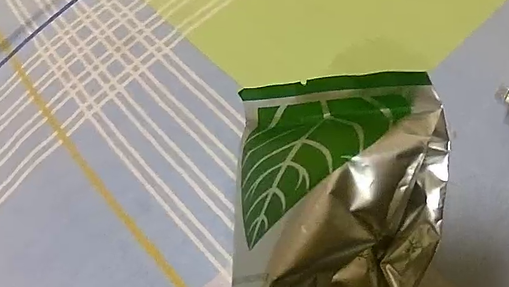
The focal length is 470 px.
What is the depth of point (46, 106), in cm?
19.7
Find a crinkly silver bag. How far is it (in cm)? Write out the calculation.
Pixel: (342, 215)
Opposite edges: (234, 253), (429, 263)
Size in the image = √((429 - 234)² + (263 - 253)²) = 195 px
Physical size ≈ 5.4 cm
Distance = focal length · physical size / size in the image = 470 · 5.4 / 195 = 13.0 cm
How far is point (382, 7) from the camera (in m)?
0.217
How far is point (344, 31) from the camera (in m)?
0.212
